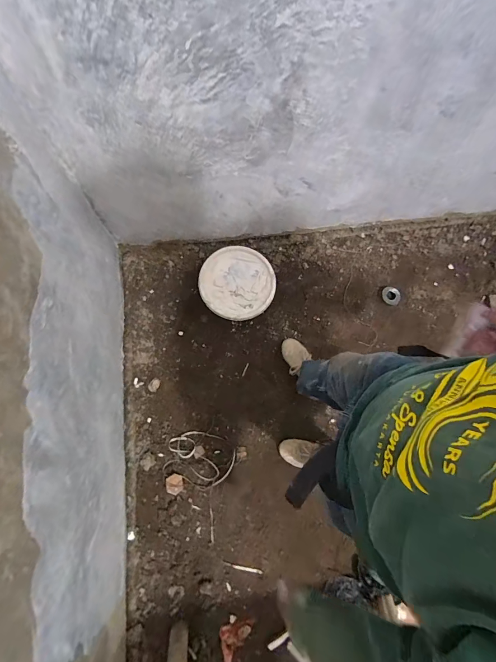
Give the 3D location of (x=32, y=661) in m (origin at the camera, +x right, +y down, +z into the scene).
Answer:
(-0.403, 0.617, 0.613)

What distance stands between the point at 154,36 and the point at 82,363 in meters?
0.804

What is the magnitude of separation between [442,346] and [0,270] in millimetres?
1496

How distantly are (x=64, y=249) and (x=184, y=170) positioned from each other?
0.440m

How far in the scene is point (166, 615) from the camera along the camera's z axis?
42.87 inches

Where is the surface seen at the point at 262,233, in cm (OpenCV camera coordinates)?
(6.5, -42.6, 143.0)

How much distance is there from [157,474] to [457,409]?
3.835 ft

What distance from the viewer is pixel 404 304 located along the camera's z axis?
1.474 m

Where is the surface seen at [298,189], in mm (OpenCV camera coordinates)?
(182, -509, 1176)

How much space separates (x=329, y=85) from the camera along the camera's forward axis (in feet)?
2.711

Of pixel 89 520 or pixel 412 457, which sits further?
pixel 89 520

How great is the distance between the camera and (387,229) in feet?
4.954

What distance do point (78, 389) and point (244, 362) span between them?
0.664 m

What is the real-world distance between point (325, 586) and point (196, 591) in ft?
1.446

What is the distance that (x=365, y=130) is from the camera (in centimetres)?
95.7

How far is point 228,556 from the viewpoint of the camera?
1.160 metres

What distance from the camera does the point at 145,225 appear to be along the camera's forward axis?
1.231 m

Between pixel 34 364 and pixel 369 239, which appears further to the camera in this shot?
pixel 369 239

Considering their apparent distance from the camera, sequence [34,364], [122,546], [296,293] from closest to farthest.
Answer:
[34,364], [122,546], [296,293]

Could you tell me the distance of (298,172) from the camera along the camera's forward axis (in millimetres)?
1103

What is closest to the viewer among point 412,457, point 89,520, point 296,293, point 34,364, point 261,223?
point 412,457

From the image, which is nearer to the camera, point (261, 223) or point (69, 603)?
point (69, 603)

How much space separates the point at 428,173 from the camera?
1.168m
